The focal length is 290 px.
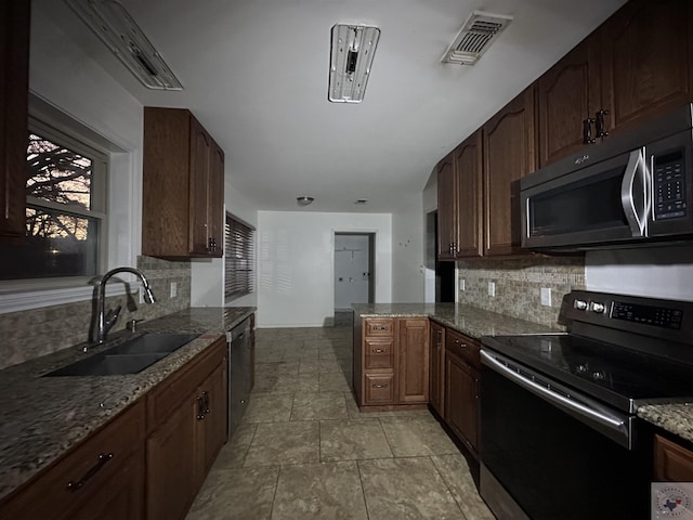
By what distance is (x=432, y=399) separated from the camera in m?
2.37

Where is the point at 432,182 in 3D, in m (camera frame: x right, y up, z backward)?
(1.10, 0.99, -3.67)

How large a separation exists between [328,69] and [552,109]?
3.94 feet

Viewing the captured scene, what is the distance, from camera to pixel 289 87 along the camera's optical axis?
1681 millimetres

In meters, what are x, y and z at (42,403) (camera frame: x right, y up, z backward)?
(-0.90, -0.42, -0.85)

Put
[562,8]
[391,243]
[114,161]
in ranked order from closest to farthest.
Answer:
[562,8] → [114,161] → [391,243]

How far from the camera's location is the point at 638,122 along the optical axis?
109 cm

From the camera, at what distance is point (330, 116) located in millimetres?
2010

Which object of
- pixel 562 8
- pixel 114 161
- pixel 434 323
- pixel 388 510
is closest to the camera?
pixel 562 8

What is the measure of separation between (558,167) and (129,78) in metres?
2.34

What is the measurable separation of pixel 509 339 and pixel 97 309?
2.18 metres

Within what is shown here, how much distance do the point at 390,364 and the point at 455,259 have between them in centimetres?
107

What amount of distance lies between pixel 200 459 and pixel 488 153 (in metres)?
2.60

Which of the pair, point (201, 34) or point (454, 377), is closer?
point (201, 34)

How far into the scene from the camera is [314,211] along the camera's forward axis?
563cm

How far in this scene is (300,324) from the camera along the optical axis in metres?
5.70

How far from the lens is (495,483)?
1440 mm

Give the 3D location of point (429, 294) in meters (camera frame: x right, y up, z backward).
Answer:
(1.19, -0.49, -4.13)

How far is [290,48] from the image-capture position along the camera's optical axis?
138 cm

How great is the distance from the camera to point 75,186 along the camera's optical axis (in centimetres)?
164

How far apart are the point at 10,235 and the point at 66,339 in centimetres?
82

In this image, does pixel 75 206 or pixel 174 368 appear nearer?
pixel 174 368

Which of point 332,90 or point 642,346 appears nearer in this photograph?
point 642,346
